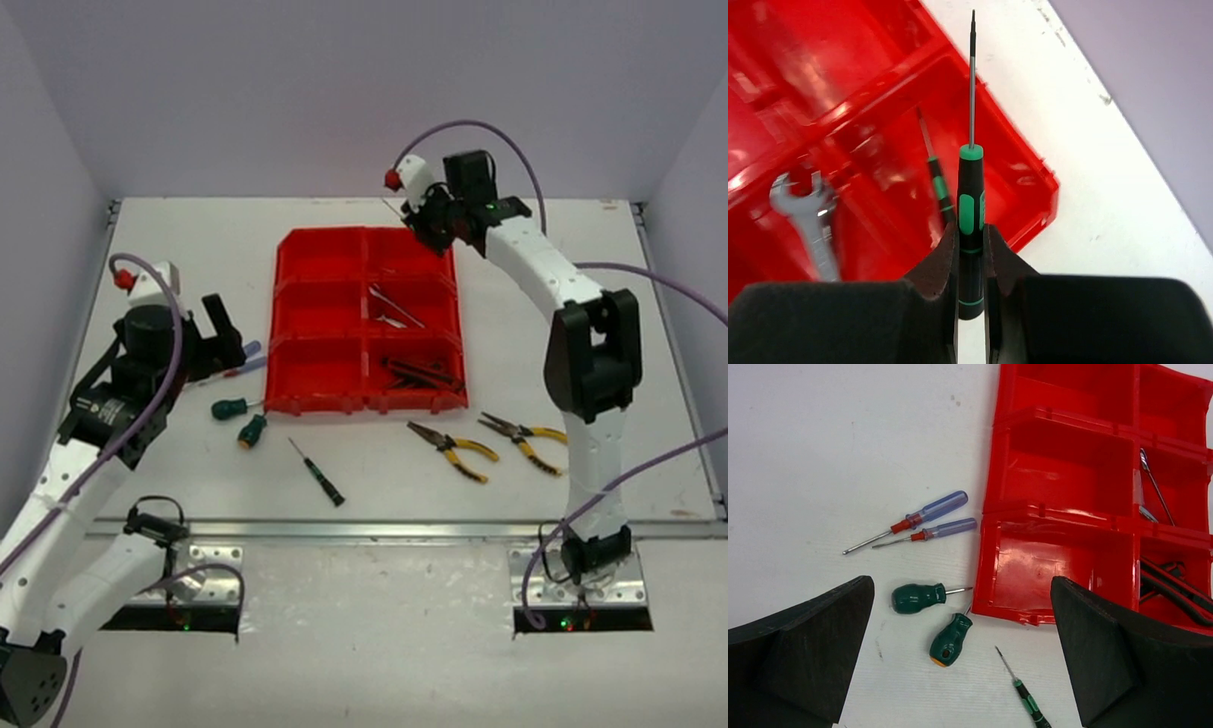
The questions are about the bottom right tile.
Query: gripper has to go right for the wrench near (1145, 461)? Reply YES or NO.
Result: YES
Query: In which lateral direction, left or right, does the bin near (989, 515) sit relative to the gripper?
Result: To line up with the bin near (989, 515), the gripper must shift right.
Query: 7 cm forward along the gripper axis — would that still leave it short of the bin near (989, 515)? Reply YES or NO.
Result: YES
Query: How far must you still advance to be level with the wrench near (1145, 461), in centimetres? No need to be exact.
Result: The wrench near (1145, 461) lies ahead of the gripper tips, along the gripper axis, by 24 cm.
